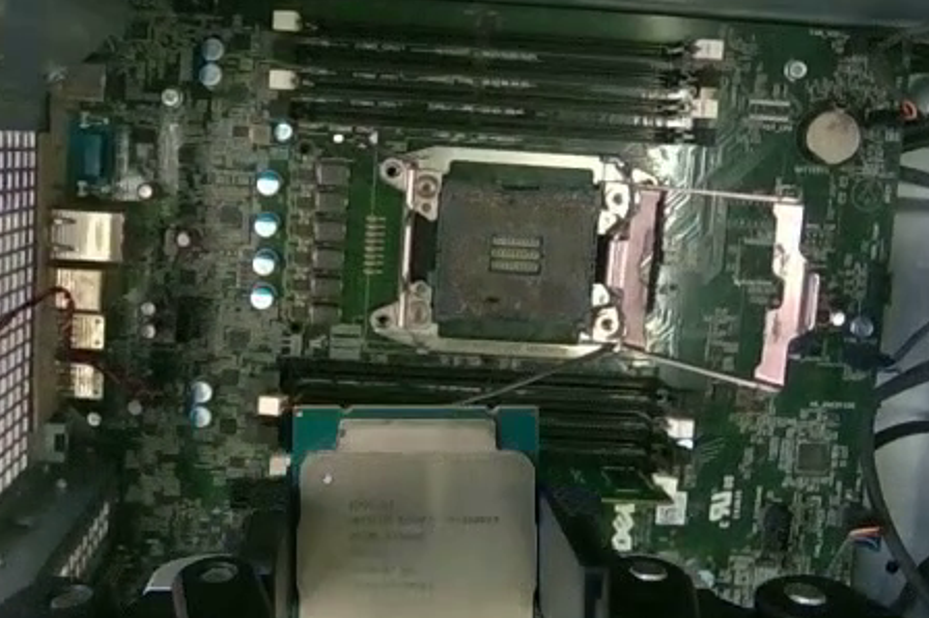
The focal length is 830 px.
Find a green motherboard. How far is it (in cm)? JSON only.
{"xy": [260, 131], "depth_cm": 30.2}
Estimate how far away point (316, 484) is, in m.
0.148
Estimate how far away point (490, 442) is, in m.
0.151
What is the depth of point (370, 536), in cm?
14.9
